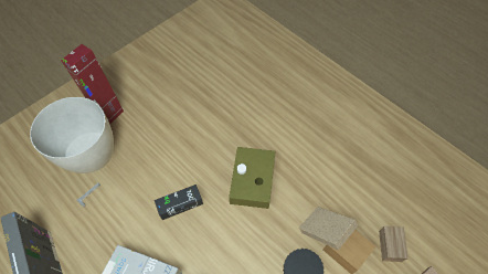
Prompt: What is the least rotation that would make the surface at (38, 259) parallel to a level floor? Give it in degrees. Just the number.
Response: 90

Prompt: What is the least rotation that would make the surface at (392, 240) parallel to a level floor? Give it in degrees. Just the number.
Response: 1

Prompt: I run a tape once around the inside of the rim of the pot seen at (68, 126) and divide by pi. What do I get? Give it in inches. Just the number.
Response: 4

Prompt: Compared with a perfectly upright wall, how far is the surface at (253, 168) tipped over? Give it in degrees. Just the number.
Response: 90

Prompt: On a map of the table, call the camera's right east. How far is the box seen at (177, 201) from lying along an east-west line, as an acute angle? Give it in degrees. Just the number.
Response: 23

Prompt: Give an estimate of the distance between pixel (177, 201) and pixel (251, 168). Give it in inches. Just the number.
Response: 5

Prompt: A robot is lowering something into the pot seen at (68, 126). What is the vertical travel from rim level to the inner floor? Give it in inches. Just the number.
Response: 3

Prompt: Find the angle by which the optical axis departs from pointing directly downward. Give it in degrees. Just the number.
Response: 32

